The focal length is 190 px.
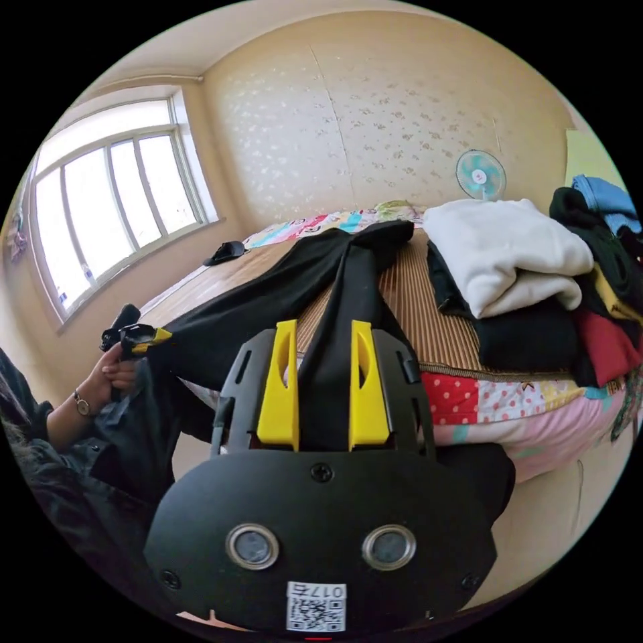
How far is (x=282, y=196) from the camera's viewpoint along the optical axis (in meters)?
1.69

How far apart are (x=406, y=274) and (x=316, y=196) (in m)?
1.62

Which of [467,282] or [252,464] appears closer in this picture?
[252,464]

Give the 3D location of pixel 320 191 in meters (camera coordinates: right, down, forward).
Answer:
(-0.017, -1.320, 1.543)

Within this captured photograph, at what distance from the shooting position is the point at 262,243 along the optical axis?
4.205ft

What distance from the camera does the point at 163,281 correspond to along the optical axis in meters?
1.34

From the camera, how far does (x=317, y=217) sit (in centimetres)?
167.8

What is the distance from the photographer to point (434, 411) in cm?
20.7

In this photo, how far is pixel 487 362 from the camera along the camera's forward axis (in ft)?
0.68

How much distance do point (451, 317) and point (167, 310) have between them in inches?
43.22

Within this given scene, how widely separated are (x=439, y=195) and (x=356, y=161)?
765 mm

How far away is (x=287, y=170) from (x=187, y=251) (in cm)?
128.3

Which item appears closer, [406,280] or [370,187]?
[406,280]

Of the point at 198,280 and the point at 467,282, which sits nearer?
the point at 467,282

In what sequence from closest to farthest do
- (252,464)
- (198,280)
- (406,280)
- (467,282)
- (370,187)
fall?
(252,464)
(467,282)
(406,280)
(198,280)
(370,187)

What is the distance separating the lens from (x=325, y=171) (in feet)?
4.53

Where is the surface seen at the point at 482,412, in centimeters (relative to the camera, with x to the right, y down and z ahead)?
(21.6, 11.2, 18.3)

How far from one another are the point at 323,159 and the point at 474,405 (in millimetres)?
1985

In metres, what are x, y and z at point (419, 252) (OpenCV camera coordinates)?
(0.347, -0.272, 0.587)

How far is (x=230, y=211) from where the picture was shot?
1.87 meters

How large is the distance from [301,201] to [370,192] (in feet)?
2.32

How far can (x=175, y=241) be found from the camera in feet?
4.56

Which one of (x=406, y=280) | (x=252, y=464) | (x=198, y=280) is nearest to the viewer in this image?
(x=252, y=464)
